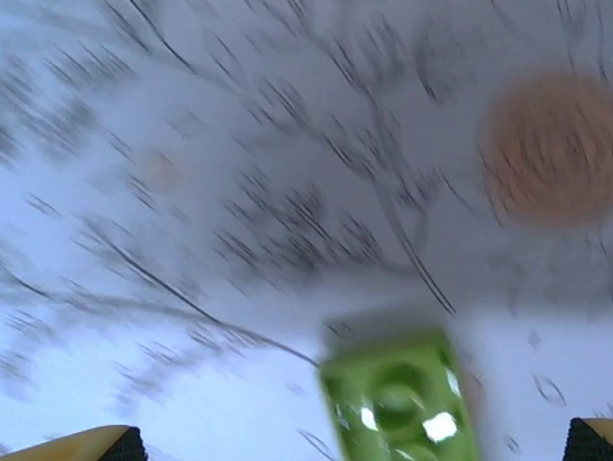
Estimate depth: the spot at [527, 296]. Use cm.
13.2 cm
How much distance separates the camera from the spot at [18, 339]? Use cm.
13.9 cm
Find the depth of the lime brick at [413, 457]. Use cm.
13.0 cm
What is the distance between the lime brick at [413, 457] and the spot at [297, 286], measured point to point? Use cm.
5.1 cm
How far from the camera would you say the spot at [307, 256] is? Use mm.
133 mm
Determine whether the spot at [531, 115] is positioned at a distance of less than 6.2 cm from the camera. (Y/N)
N
